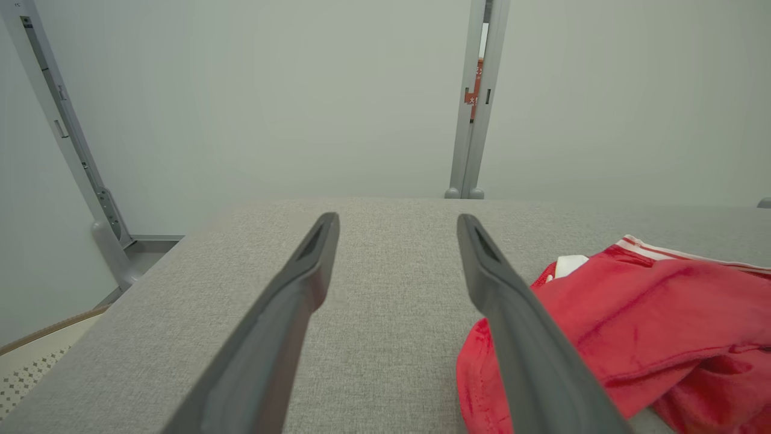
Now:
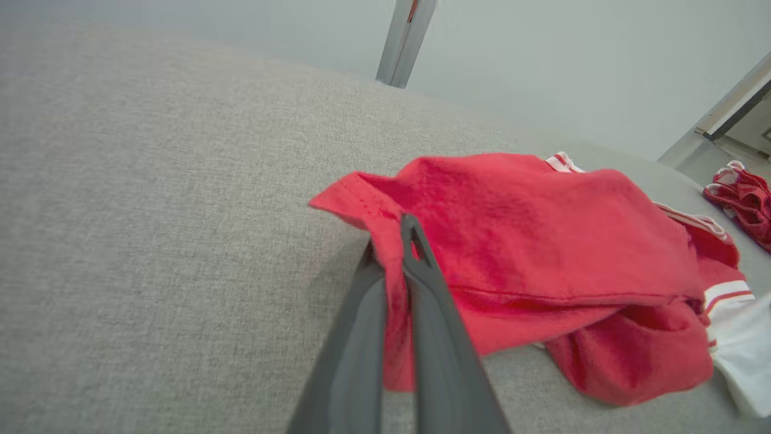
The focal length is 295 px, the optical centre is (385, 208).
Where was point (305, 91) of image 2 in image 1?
[412, 223]
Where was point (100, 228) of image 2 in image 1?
[330, 338]
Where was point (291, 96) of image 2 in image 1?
[405, 230]
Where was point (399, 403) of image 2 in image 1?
out of view
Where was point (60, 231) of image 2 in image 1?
[310, 342]
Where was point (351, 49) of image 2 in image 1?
[426, 168]
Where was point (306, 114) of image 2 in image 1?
[419, 241]
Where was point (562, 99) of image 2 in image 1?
[632, 163]
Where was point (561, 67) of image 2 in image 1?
[620, 137]
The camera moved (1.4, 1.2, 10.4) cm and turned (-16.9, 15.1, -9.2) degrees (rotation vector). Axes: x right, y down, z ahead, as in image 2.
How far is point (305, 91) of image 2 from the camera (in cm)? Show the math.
Match in image 1: (412, 223)
Lens distortion: small
Corrected for the turn = (412, 223) rotated by (16.9, -15.1, 9.2) degrees = (337, 132)
Disparity in y = 132 - 91 = 41 px
Pixels from centre = 132 - 208 = -76 px
Depth = (focal length × move down - pixels from centre × move ahead) / disparity = (295 × 1.2 - (-76) × 10.4) / 41 = (354 - (-790.4)) / 41 = 1144.4 / 41 = 27.9 cm
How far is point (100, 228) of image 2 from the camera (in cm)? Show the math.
Match in image 1: (330, 338)
Lens distortion: too large to triangulate
Depth by eye ≈ 13.1 cm
